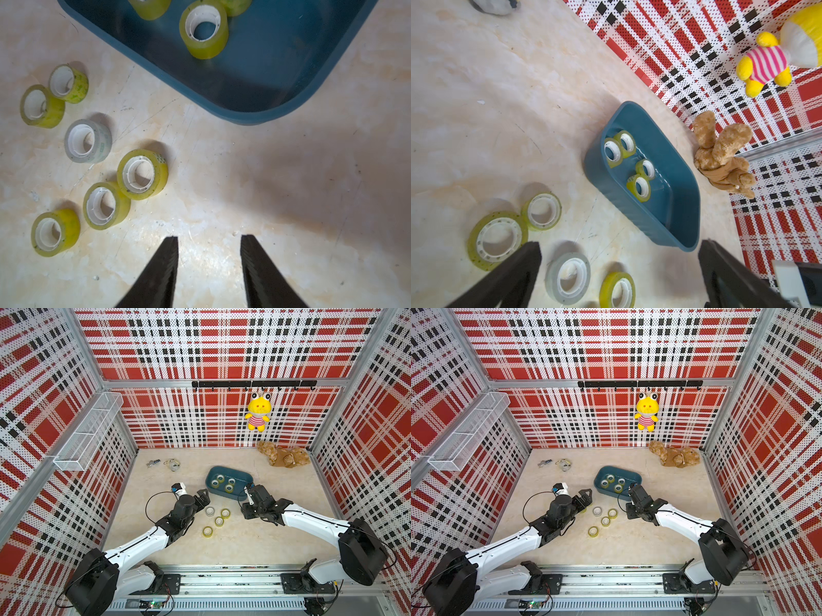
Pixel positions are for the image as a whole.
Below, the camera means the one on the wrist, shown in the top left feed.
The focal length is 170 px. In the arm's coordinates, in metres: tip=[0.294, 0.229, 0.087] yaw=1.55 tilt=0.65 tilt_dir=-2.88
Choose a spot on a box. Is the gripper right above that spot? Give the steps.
Box: at (279, 66)
Spot straight below the gripper: (222, 220)
Gap right in the picture ≈ 0.058 m
Gap up in the picture ≈ 0.141 m
Picture right, in the arm's axes = (cos(yaw), sin(yaw)) = (cos(1.55), sin(1.55)) = (0.021, 1.000)
Picture up, in the arm's axes = (-sin(yaw), cos(yaw)) = (-1.000, 0.021)
Move = gap right · picture right + gap up · picture up = 0.058 · (0.021, 1.000) + 0.141 · (-1.000, 0.021) = (-0.140, 0.061) m
New position = tip + move = (0.294, 0.229) + (-0.140, 0.061) = (0.154, 0.290) m
Distance to move = √((-0.140)² + 0.061²) = 0.153 m
Lined up (within 0.02 m)? 0.153 ≥ 0.02, so no
